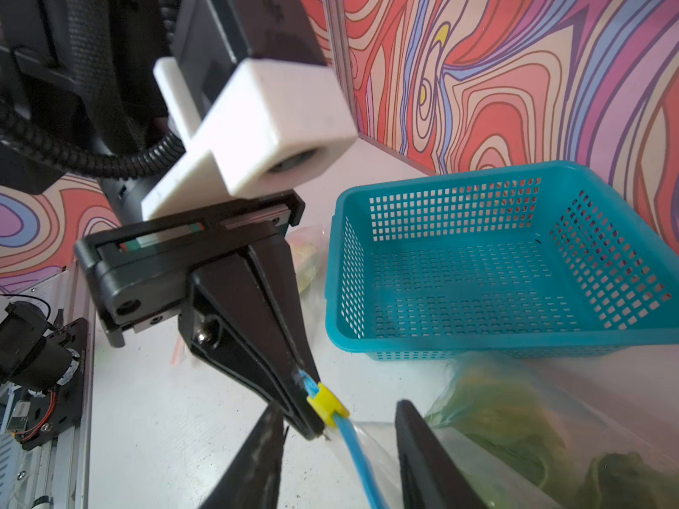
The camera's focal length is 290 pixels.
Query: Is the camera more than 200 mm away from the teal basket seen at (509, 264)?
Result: Yes.
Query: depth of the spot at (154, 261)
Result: 109 mm.
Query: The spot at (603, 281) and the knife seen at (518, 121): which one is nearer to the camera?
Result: Not in view.
